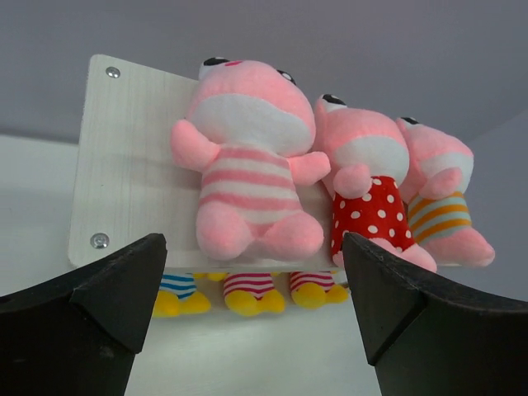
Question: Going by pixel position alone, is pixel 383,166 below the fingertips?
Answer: no

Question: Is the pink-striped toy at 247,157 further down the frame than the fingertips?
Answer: no

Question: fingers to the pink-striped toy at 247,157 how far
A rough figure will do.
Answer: roughly 106 millimeters

